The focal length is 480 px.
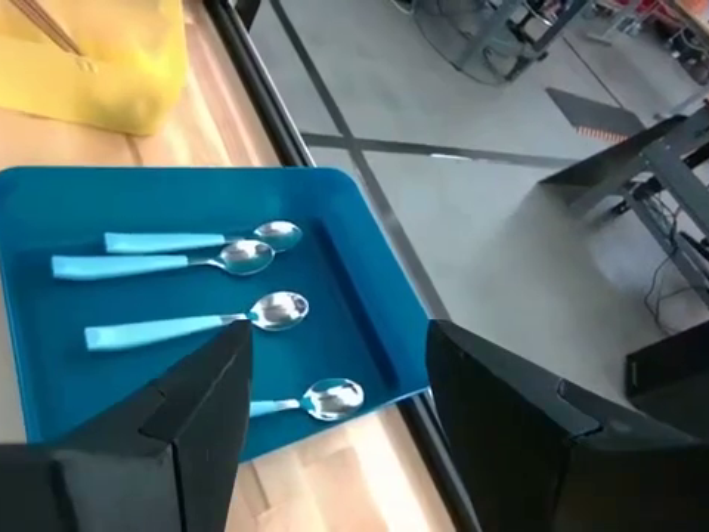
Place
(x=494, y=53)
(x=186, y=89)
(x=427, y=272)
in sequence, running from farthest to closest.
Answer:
(x=494, y=53) → (x=427, y=272) → (x=186, y=89)

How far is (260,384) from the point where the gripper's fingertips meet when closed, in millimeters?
232

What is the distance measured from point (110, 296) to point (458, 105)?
2.74 metres

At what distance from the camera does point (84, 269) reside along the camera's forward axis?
11.43 inches

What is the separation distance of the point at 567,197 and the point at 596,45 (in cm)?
304.0

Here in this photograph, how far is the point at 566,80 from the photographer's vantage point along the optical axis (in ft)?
12.98

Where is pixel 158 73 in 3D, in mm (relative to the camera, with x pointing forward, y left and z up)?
(353, 150, 148)

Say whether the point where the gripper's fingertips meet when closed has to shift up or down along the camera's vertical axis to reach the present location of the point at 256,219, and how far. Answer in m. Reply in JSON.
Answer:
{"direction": "up", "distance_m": 0.055}

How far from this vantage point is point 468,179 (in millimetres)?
2368

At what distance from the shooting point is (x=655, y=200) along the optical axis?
2.77 meters

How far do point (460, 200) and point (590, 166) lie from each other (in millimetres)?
943

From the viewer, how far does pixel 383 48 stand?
8.810 feet

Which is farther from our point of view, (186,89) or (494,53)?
(494,53)

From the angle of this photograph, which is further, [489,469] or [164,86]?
[164,86]

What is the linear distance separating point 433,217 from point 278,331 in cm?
175.2

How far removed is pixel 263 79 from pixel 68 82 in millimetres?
210

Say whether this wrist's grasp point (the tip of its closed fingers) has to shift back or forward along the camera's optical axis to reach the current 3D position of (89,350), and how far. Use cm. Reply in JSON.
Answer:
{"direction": "forward", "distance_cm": 16.5}

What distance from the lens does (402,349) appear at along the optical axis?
0.37 meters

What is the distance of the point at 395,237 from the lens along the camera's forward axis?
6.065 ft

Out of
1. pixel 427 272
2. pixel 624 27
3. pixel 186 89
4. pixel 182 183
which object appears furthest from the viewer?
pixel 624 27

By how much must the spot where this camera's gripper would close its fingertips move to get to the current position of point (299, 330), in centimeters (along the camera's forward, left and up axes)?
(25.4, 4.2, -3.1)

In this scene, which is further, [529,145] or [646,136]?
[529,145]

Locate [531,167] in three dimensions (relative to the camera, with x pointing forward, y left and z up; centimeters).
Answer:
(279.5, -97.9, 55.2)

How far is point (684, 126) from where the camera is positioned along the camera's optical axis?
2348 mm

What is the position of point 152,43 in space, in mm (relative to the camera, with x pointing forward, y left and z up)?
(434, 190, 210)

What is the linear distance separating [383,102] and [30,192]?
2.25m

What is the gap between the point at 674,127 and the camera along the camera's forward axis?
7.797 feet
